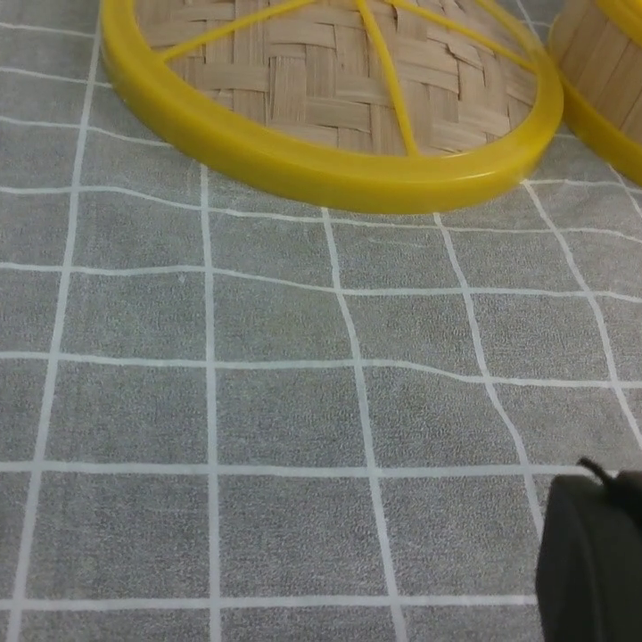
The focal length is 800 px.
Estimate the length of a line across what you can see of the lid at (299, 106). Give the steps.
True span: about 20.7 cm
Edge pixels: (128, 106), (562, 106)
Apparent span = 562 - 128 = 434 px
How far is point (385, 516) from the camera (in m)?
0.24
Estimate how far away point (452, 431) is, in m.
0.26
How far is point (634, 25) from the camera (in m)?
0.36
